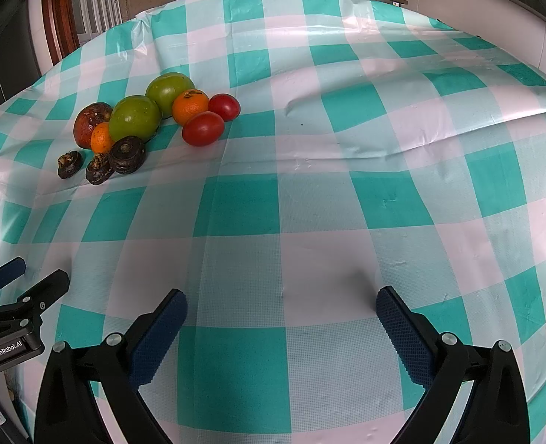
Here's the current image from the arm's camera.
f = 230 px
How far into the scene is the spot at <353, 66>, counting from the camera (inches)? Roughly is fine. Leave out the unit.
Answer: 8
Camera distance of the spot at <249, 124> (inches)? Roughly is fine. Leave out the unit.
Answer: 9
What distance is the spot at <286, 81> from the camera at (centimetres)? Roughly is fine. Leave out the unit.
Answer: 23
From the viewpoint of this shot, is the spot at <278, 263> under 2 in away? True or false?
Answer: False.
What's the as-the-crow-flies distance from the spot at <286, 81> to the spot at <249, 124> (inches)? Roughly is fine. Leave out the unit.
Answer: 3
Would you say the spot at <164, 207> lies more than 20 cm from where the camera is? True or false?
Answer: False.
